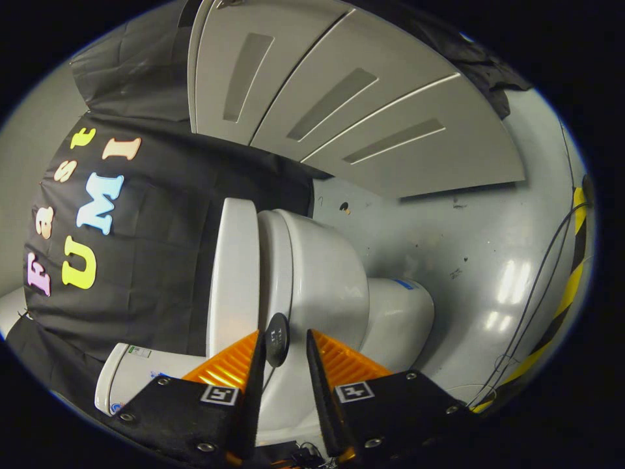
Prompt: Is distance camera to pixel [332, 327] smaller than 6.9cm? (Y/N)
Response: N.

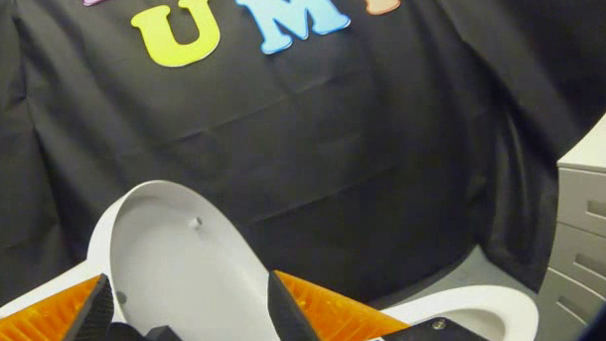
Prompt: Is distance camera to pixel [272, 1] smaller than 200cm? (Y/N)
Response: Y.

